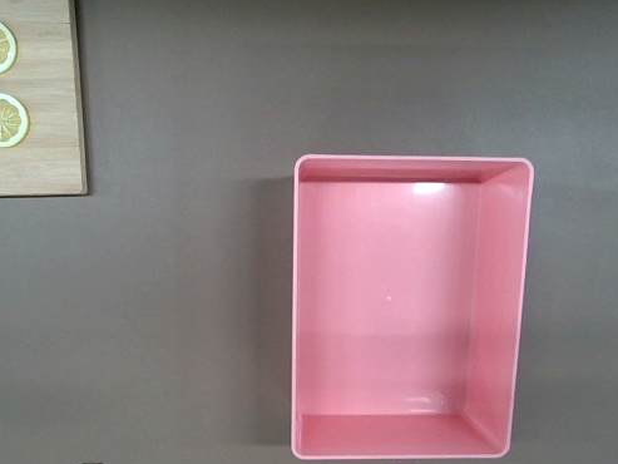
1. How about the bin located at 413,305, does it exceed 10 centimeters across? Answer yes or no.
yes
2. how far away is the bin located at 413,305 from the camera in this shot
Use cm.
60
